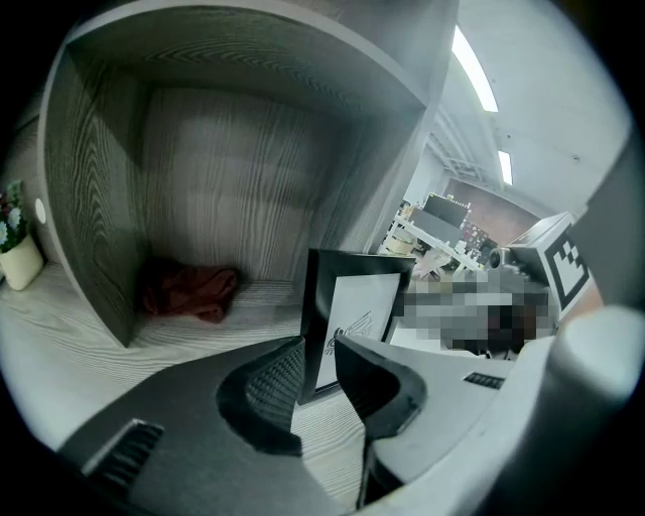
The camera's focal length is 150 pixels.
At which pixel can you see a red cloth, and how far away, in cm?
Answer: (189, 291), 15.9 cm
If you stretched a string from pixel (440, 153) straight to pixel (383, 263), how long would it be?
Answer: 483.2 cm.
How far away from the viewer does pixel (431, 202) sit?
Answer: 179.4 cm.
